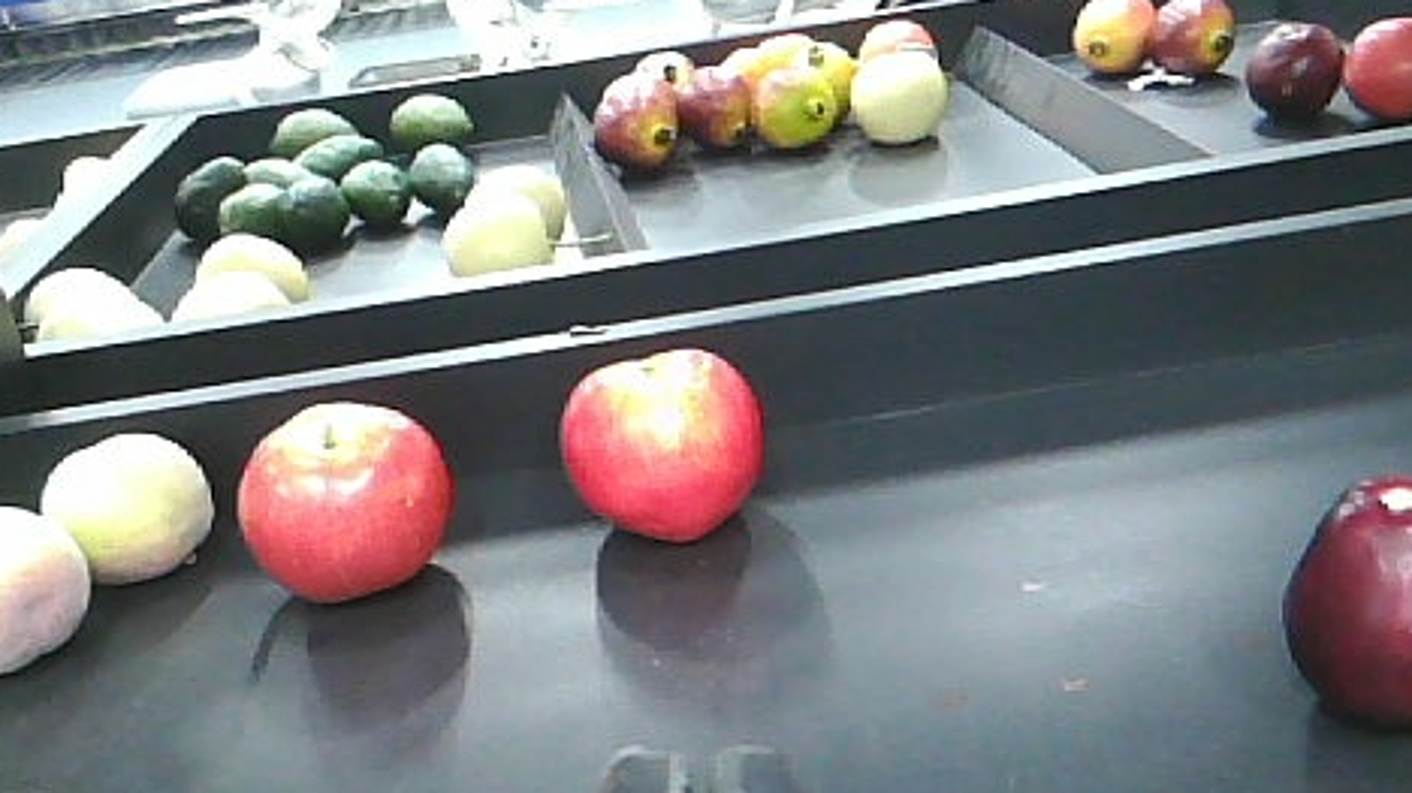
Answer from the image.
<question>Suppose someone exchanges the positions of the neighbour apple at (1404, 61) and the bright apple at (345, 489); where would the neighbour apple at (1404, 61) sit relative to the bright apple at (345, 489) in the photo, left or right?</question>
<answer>left</answer>
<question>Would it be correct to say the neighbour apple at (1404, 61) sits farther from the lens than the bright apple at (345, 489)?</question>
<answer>yes</answer>
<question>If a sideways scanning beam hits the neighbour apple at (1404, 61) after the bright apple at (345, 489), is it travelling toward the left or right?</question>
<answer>right</answer>
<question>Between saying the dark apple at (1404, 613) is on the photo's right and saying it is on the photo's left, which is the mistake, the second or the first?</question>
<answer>the second</answer>
